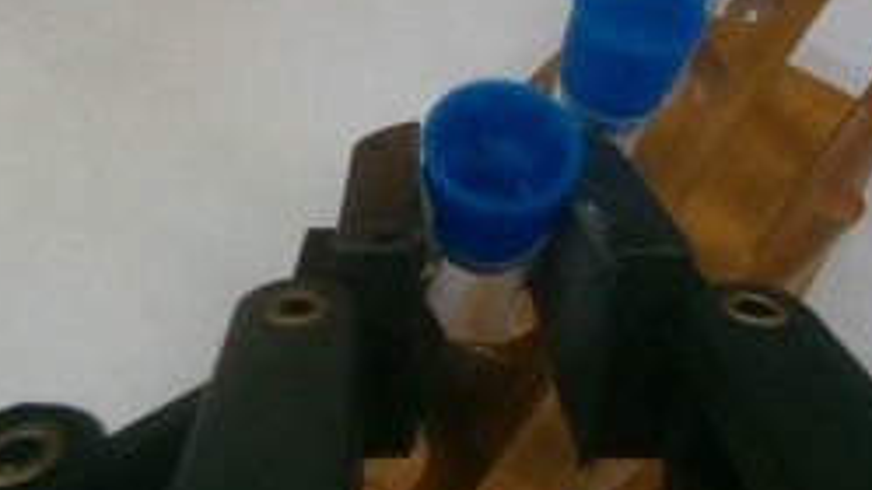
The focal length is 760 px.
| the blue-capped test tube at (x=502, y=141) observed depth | 0.09 metres. |
